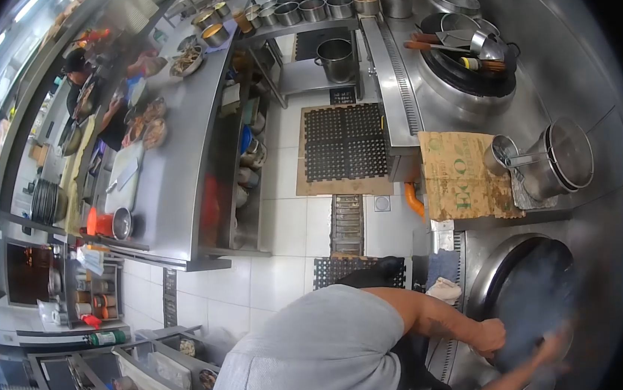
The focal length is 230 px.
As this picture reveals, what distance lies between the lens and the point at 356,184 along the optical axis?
5.028ft

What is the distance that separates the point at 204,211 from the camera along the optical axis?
1131mm

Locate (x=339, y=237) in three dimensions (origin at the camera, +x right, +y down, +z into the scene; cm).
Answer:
(18.6, 27.7, 149.0)

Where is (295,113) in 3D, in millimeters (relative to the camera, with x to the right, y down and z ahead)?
(-124, -668, 1787)

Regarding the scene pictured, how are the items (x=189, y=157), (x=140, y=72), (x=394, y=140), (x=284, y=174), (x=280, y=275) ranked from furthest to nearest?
(x=284, y=174) > (x=280, y=275) > (x=140, y=72) > (x=189, y=157) > (x=394, y=140)

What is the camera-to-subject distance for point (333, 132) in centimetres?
168.0

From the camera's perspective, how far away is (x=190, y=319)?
159.9 centimetres

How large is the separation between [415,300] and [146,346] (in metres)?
1.771

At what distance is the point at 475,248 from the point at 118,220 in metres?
1.552

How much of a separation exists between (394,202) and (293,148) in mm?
840

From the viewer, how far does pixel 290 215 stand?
1583mm

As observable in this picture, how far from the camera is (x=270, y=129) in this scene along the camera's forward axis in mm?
1710

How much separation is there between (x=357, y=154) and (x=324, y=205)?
429 mm

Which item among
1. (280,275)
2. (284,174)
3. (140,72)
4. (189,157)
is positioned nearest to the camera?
(189,157)

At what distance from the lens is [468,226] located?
2.187 feet

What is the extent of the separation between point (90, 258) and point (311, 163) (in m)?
2.426

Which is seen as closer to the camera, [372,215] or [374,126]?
[372,215]

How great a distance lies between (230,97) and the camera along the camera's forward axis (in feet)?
4.323

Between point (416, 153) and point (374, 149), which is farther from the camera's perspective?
point (374, 149)

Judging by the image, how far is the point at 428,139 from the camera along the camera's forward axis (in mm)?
699

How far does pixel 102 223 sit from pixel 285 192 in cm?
121.9

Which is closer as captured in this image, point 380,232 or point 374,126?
point 380,232

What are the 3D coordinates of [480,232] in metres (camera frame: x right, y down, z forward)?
(0.616, 0.127, 0.652)
